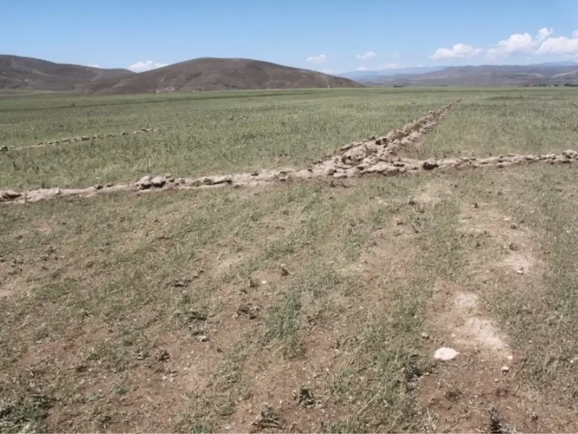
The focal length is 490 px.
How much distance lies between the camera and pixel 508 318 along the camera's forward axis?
7.16 metres

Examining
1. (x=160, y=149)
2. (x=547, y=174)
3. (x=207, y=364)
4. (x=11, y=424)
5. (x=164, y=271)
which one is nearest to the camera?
(x=11, y=424)

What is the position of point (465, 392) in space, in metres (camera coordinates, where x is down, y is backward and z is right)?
(2.05, -5.75, 2.06)

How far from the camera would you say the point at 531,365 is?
610cm

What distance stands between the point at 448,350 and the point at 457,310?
3.76 feet

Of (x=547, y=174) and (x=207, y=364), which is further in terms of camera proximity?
(x=547, y=174)

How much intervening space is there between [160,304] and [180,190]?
700 cm

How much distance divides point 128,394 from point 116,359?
75 centimetres

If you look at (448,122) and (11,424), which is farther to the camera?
(448,122)

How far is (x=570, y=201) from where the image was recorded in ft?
42.0

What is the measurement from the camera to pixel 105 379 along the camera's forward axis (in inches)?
238

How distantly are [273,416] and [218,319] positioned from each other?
7.58 feet

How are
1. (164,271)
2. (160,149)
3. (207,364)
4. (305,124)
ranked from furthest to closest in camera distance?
(305,124) → (160,149) → (164,271) → (207,364)

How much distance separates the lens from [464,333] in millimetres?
6862

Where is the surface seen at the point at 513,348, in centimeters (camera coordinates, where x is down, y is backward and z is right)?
(172, -646, 293)

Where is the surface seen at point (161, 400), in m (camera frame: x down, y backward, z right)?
(2.16, -5.73, -1.51)

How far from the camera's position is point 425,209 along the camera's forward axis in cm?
1216

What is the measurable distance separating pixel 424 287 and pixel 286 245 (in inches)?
120

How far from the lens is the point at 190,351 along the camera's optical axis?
6.64m

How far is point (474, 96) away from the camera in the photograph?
65225 mm

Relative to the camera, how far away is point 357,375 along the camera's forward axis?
236 inches

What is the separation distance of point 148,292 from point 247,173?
8.62m

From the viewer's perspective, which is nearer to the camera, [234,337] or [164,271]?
[234,337]
